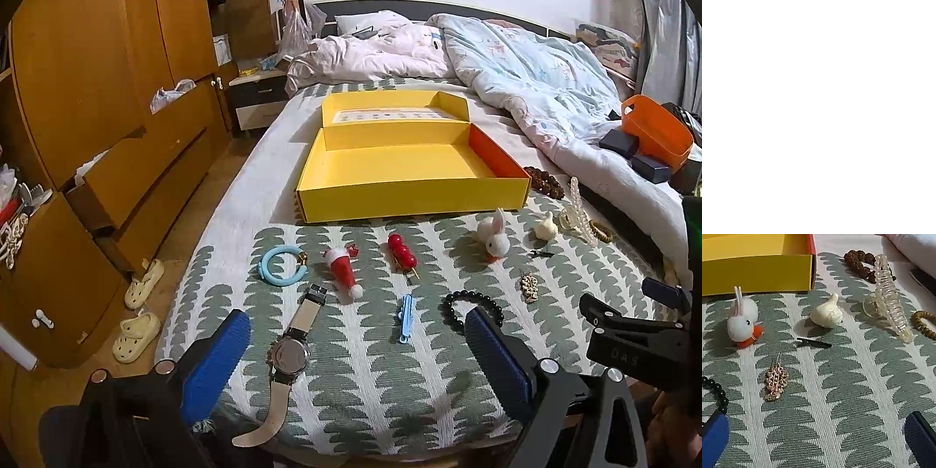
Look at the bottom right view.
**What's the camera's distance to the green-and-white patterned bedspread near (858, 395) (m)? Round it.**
0.22

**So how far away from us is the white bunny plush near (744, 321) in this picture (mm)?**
225

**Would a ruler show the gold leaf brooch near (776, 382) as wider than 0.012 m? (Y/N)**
Y

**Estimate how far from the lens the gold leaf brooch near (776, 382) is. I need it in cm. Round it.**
23

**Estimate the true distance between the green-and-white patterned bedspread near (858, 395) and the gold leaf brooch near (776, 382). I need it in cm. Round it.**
8

